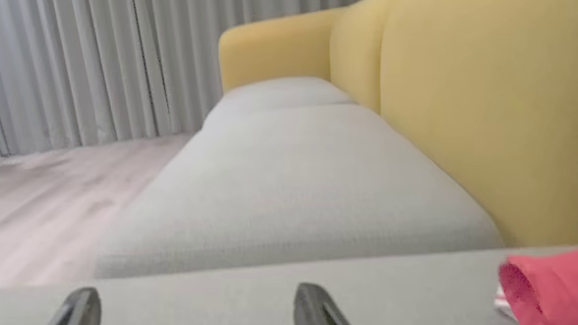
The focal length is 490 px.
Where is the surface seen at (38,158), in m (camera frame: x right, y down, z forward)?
(-1.875, -0.064, 3.460)

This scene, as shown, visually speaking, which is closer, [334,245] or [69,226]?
[334,245]

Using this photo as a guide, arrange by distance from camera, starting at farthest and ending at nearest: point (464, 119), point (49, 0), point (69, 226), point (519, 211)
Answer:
point (49, 0)
point (69, 226)
point (464, 119)
point (519, 211)

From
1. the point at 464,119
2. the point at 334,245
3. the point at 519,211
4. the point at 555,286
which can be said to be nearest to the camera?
the point at 555,286

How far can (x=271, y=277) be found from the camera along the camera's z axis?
428mm

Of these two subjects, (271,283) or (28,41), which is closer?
(271,283)

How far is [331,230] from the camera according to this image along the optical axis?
2.049 ft

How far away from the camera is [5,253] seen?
1576mm

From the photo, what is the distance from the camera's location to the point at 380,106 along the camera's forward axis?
1.706 metres

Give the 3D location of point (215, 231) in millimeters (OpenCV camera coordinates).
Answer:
(-96, 90, 639)

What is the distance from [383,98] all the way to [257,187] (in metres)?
0.940

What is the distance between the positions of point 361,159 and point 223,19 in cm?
305.1

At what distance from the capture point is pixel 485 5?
840 mm

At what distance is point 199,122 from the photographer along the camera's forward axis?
12.565ft

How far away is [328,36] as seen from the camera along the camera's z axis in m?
2.811

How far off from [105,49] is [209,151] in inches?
119.62

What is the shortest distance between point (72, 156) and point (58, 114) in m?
0.598

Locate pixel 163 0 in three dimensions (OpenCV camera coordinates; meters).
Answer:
(-0.907, -1.156, 3.644)

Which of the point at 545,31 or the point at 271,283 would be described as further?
the point at 545,31

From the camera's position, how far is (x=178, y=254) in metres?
0.613

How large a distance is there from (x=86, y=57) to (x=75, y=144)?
2.247ft

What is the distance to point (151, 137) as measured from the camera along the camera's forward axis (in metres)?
3.788

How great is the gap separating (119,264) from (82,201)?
1.705 metres
